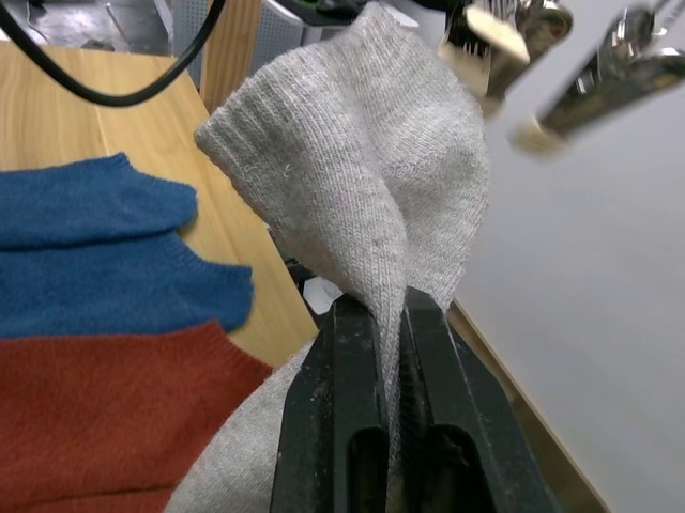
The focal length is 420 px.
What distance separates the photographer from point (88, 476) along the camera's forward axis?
0.179 meters

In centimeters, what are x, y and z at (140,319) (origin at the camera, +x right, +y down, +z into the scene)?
(-11.6, 3.8, 23.9)

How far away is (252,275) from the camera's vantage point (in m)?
0.282

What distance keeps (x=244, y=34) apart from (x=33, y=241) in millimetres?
281

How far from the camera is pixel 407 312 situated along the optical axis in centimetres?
7.8

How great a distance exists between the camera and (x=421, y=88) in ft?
0.404

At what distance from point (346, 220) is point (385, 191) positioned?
0.016 meters

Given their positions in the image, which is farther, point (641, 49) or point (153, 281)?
point (153, 281)

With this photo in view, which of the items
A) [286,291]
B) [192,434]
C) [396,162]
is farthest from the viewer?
[286,291]

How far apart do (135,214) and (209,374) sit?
137 millimetres

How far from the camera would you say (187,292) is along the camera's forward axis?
0.260 m

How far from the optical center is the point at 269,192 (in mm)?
98

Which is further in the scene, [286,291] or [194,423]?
[286,291]

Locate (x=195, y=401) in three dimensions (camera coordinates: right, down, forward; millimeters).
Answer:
(-74, 75, 210)

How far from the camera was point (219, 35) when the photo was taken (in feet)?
1.340

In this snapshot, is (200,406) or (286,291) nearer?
(200,406)

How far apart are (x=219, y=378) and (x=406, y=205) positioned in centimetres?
15.8

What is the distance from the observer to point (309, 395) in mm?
65

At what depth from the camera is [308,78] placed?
90 mm

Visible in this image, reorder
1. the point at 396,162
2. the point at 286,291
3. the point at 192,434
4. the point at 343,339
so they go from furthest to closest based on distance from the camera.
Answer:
the point at 286,291 > the point at 192,434 > the point at 396,162 > the point at 343,339

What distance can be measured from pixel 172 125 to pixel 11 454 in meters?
0.290

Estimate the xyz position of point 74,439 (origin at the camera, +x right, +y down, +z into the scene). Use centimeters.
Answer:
(-12.1, 8.4, 18.5)

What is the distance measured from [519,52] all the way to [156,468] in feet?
0.754
